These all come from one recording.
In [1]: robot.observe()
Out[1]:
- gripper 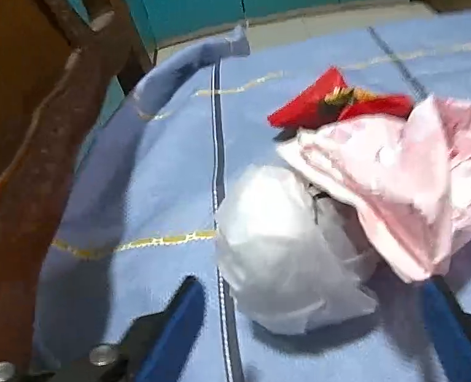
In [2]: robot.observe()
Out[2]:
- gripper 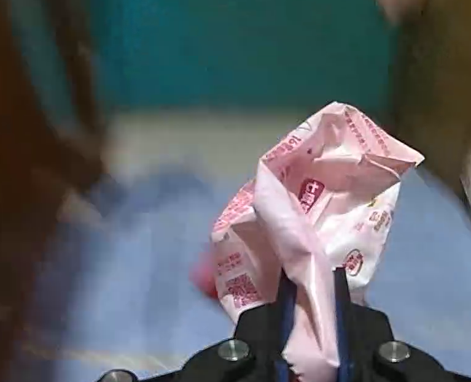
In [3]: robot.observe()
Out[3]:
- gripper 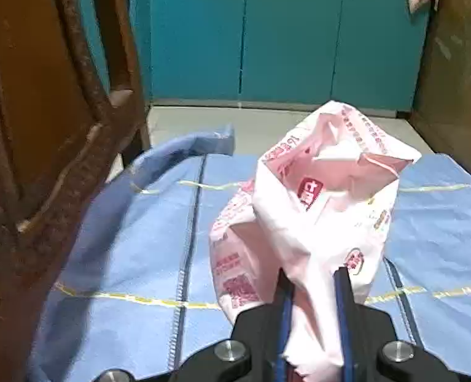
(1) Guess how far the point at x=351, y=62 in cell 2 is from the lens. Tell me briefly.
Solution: Close to 1.576 meters.
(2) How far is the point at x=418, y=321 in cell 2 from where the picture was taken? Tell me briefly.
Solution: Maybe 0.266 meters.
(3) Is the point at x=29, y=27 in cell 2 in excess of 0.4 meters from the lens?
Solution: No.
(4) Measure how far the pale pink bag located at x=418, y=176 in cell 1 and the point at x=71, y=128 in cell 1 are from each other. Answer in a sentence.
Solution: It comes to 0.184 meters.
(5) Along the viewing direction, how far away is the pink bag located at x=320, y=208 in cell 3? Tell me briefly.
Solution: Depth: 0.126 meters.
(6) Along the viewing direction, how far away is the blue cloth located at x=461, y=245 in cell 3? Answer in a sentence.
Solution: It's about 0.303 meters away.
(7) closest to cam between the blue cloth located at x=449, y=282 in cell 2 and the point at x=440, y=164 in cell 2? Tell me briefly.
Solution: Closer: the blue cloth located at x=449, y=282 in cell 2
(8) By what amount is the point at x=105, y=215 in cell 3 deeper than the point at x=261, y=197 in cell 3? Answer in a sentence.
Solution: The point at x=105, y=215 in cell 3 is 0.228 meters farther back.
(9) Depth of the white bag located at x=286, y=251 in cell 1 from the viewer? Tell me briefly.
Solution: Depth: 0.133 meters.
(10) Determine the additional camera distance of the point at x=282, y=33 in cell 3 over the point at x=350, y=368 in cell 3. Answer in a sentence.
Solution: The point at x=282, y=33 in cell 3 sits 1.471 meters further back.
